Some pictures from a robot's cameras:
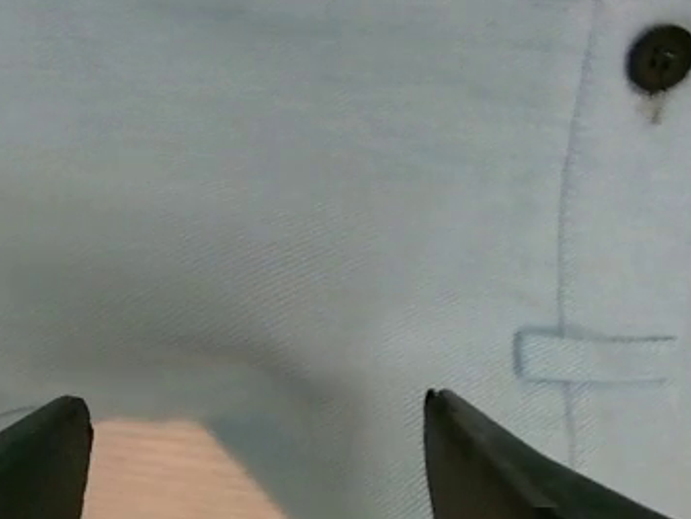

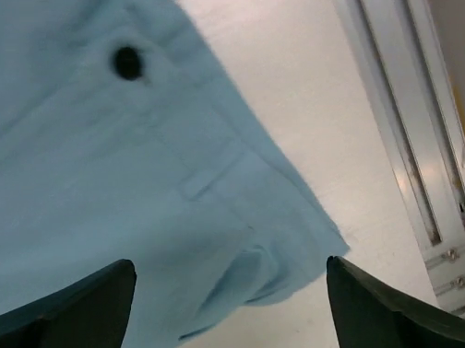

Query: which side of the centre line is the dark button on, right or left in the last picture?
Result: left
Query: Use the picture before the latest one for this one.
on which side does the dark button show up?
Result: right
